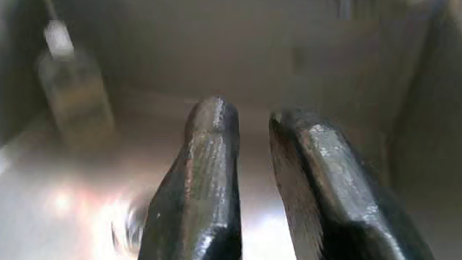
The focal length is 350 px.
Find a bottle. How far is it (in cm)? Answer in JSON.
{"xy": [72, 87], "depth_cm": 46.5}
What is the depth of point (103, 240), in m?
0.404
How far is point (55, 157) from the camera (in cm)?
51.0
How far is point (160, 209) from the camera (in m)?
0.061
